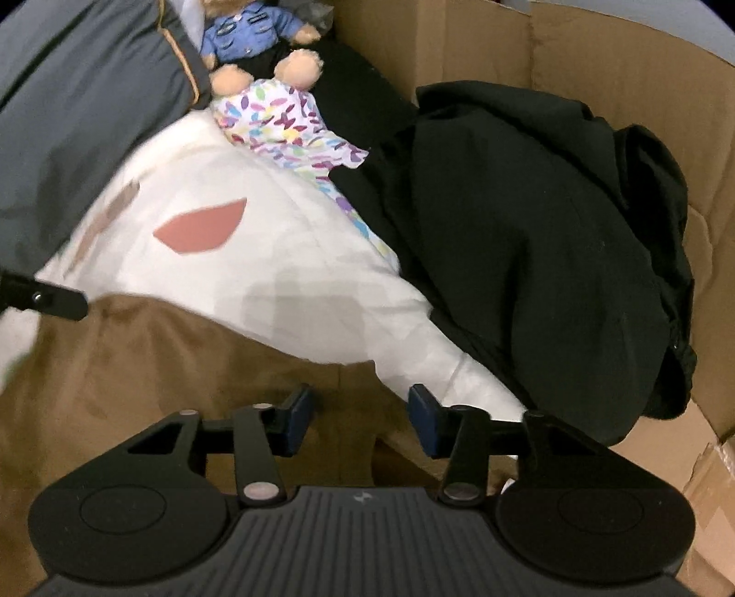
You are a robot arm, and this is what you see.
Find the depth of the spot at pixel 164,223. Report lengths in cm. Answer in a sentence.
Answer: Relative to the camera, the spot at pixel 164,223 sits at a depth of 24.3 centimeters.
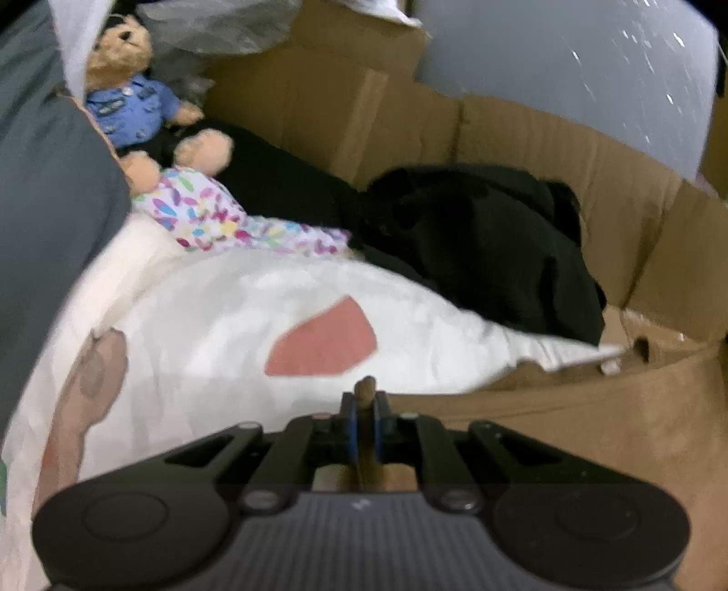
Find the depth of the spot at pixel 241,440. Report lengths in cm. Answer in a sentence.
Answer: Relative to the camera, the spot at pixel 241,440 sits at a depth of 8.4 centimeters.
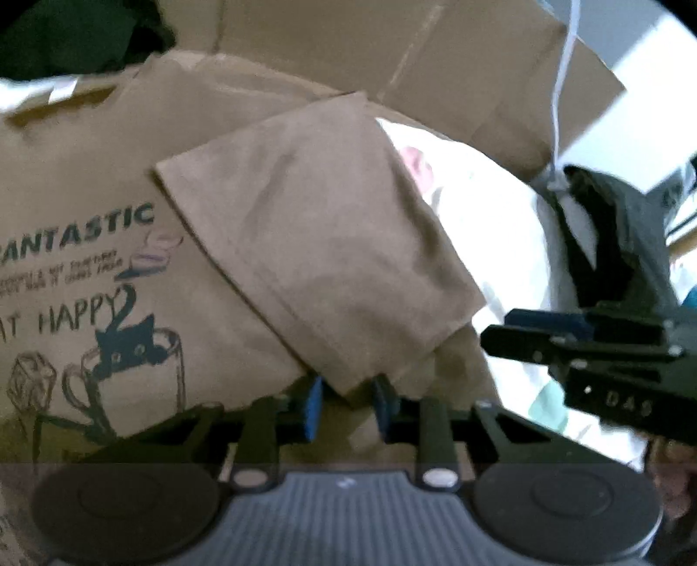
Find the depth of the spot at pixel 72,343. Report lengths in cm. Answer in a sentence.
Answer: Relative to the camera, the spot at pixel 72,343 sits at a depth of 9.8 centimeters.
